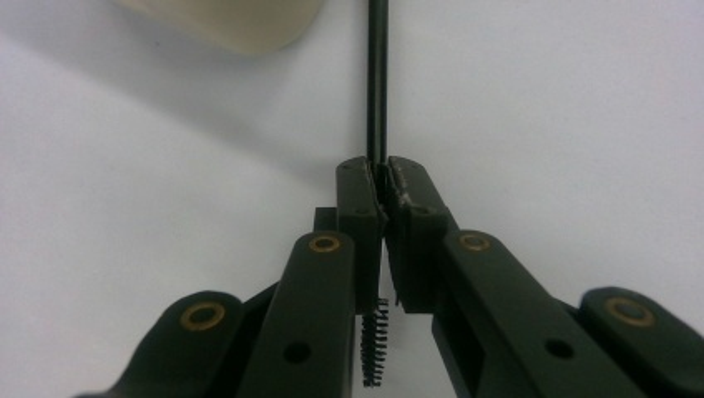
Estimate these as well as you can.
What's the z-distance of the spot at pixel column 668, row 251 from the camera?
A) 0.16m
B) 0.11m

B)

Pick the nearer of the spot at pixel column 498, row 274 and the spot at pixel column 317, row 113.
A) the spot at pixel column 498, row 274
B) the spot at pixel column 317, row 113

A)

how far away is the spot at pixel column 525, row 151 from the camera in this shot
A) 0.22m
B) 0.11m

B)

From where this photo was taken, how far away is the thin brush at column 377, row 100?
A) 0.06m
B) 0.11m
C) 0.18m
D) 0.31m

B)

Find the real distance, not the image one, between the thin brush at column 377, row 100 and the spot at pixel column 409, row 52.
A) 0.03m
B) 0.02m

B)

